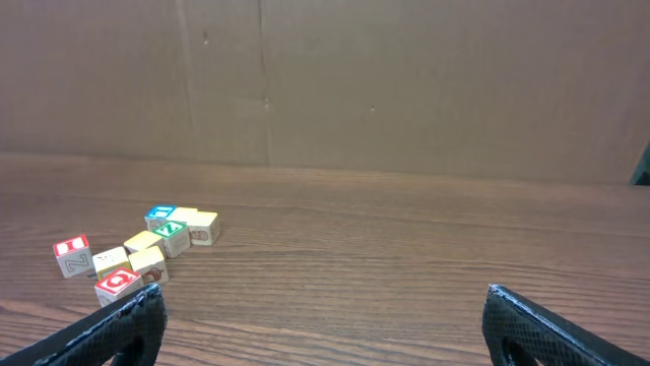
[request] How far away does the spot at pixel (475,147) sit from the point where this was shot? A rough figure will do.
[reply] Approximately 60 cm.
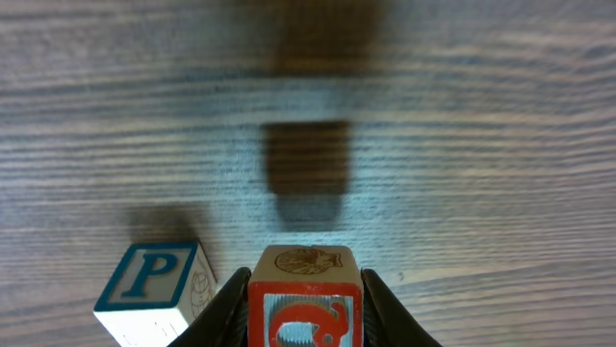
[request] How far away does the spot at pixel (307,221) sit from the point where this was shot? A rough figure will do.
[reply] Approximately 12 cm.
